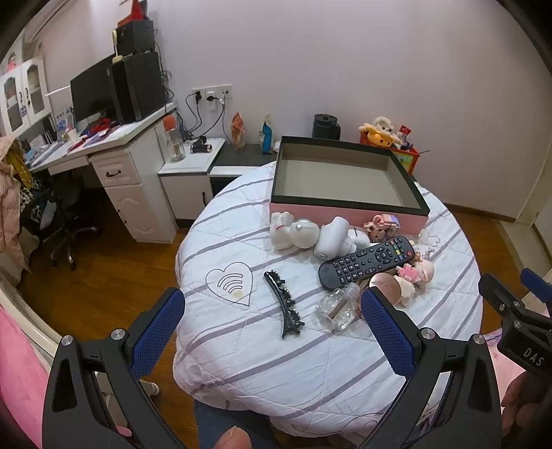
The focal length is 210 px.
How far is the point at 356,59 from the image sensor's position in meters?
0.825

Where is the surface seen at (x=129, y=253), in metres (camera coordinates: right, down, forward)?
(-0.936, 0.176, 1.183)

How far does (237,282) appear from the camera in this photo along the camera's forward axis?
278 mm

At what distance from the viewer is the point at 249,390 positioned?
185 mm

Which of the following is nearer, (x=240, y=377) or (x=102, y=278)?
(x=240, y=377)

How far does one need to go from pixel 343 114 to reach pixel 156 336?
1.327m

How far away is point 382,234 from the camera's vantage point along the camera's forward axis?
1.005 ft

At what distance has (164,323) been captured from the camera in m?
0.084

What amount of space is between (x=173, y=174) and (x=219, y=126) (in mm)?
440

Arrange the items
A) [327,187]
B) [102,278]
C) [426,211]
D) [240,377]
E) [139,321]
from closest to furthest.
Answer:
1. [139,321]
2. [240,377]
3. [426,211]
4. [327,187]
5. [102,278]

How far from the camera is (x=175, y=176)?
1.029m

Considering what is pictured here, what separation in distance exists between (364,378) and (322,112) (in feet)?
4.127

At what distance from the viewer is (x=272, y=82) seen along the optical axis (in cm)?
99.0

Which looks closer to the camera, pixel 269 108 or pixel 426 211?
pixel 426 211

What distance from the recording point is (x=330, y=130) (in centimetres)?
102.2

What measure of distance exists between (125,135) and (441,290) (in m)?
1.136

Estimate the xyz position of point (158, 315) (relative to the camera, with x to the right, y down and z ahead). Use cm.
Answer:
(-5.0, 4.0, 8.0)

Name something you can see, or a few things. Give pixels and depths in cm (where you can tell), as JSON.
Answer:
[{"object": "white desk", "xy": [120, 162], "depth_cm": 78.4}, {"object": "black remote", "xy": [367, 261], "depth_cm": 27.3}, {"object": "clear glass bottle", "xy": [336, 311]}, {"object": "black hair clip", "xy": [283, 304], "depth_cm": 24.8}, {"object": "office chair", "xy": [59, 225]}, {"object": "round table", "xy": [242, 337], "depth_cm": 22.6}]
